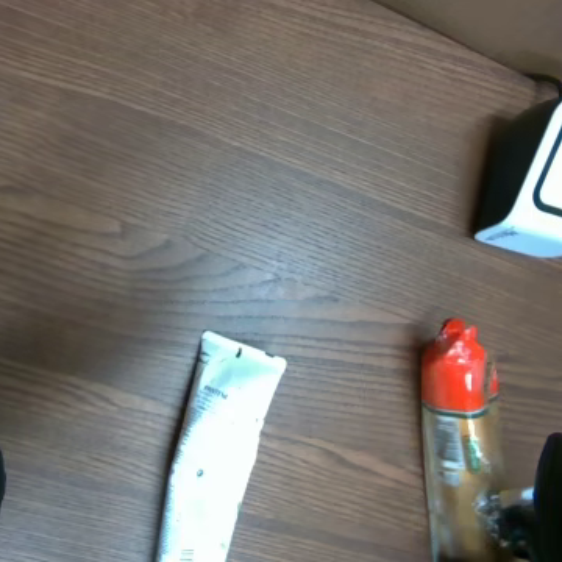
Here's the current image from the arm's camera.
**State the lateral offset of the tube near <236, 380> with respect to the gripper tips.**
0.020 meters left

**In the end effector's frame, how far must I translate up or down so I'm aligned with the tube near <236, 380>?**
0.167 meters down

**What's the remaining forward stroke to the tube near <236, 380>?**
0.247 meters

